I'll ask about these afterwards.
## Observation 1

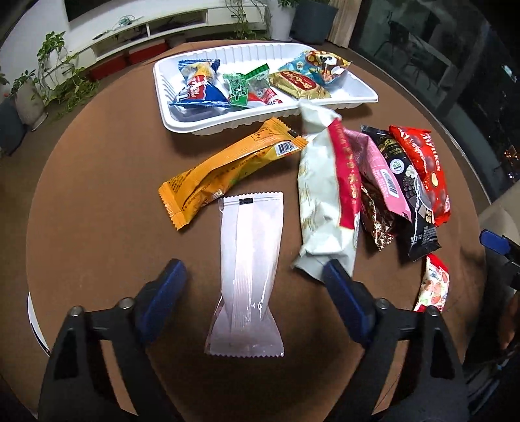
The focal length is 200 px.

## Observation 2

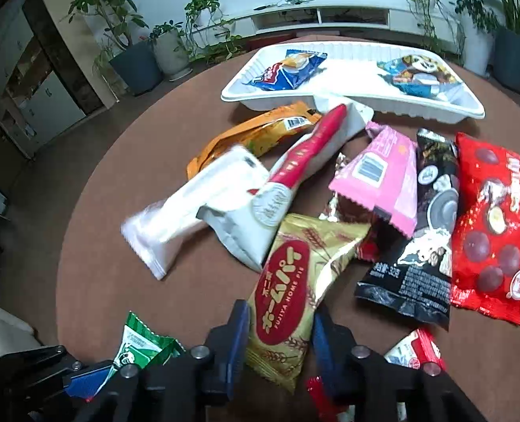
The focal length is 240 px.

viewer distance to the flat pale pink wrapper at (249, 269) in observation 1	0.13 m.
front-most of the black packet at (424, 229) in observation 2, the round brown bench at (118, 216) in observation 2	The black packet.
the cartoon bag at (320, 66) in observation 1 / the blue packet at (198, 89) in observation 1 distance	0.17 m.
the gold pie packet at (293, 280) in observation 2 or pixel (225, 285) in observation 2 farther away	Pixel (225, 285) in observation 2.
